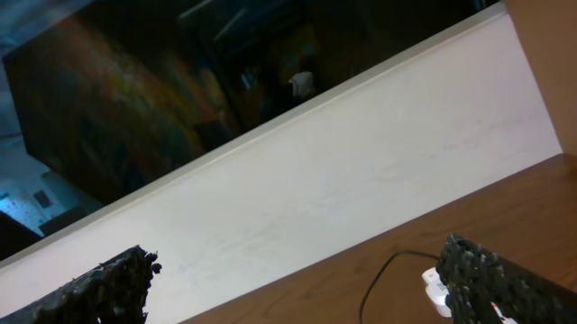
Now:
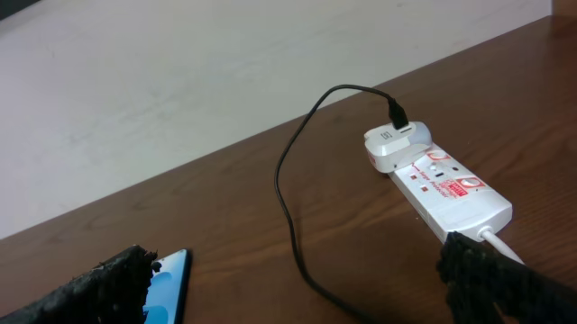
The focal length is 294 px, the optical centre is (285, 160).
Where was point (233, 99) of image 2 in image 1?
[307, 232]
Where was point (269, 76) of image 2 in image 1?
[334, 214]
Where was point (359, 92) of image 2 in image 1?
[409, 220]
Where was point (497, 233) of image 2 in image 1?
out of view
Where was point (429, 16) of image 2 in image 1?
[459, 161]
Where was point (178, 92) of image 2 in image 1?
[265, 229]
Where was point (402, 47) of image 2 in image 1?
[440, 184]
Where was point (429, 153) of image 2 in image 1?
hidden
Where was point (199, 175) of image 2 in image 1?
[283, 299]
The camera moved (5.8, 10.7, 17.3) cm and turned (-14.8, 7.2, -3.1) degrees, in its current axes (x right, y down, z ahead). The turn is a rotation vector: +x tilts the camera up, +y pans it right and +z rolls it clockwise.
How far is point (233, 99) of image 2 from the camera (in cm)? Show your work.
In image 1: (307, 232)
Lens distortion: small
Without the rotation = (307, 232) rotated by (14.8, -7.2, 3.1) degrees = (268, 155)
Shift in y = 155 - 99 = 56 px
Pixels from centre = 155 - 160 = -5 px
Depth = (focal length · move down - pixels from centre · move ahead) / shift = (294 · 10.7 - (-5) · 17.3) / 56 = (3145.8 - (-86.5)) / 56 = 3232.3 / 56 = 57.7 cm
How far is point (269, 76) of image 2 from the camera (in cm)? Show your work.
In image 1: (334, 214)
Lens distortion: small
Without the rotation = (334, 214) rotated by (14.8, -7.2, 3.1) degrees = (295, 139)
Shift in y = 139 - 76 = 63 px
Pixels from centre = 139 - 160 = -21 px
Depth = (focal length · move down - pixels from centre · move ahead) / shift = (294 · 10.7 - (-21) · 17.3) / 63 = (3145.8 - (-363.3)) / 63 = 3509.1 / 63 = 55.7 cm
